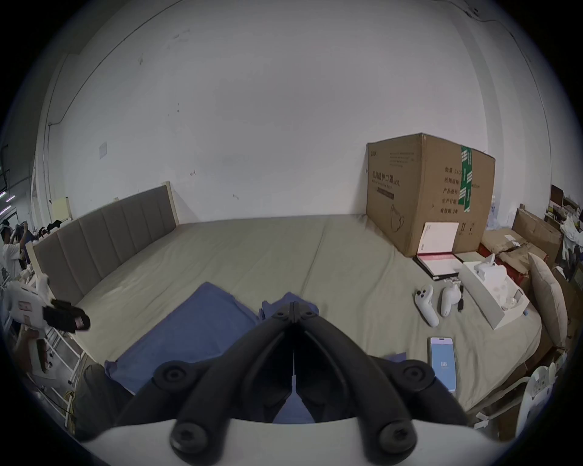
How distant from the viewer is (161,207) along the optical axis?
1048mm

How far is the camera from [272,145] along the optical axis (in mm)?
1022

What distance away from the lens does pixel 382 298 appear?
0.43 meters

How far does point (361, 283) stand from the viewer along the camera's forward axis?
19.61 inches

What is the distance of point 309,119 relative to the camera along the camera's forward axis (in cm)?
93.7

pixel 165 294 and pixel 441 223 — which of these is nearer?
pixel 165 294

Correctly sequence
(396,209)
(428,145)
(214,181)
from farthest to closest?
(214,181)
(396,209)
(428,145)

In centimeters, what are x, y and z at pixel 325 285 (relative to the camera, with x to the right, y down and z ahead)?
(10.6, 16.0, 51.1)

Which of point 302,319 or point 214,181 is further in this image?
point 214,181

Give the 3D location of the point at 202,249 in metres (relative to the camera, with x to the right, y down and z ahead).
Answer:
(-0.443, 0.082, 0.787)

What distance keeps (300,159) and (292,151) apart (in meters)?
0.07

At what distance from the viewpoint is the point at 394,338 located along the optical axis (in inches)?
11.96

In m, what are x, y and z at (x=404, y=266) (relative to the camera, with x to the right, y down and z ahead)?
(0.422, 0.123, 0.552)

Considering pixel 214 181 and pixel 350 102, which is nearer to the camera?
pixel 350 102

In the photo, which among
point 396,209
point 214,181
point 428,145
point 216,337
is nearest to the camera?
point 216,337

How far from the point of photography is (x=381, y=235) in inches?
31.69

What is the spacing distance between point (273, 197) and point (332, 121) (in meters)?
0.64

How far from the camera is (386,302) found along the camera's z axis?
1.344 ft

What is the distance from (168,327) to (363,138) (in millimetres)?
1343

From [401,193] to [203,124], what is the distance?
4.230 feet

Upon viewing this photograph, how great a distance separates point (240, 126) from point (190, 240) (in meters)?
0.80

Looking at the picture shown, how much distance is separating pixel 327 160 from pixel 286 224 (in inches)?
19.58

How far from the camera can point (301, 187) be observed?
3.684 feet
